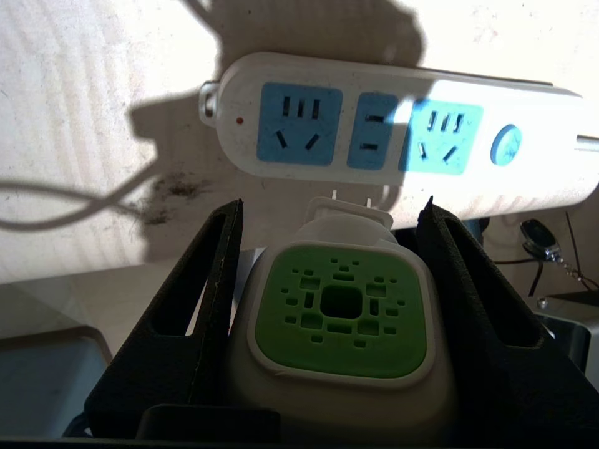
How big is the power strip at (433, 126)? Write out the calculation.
Real size ≈ 18.4 cm
Endpoints: (200, 109), (577, 138)
Size in the image = √((577 − 200)² + (138 − 109)²) = 378 px
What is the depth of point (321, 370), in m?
0.076
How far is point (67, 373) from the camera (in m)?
0.989
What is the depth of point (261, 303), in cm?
8.7
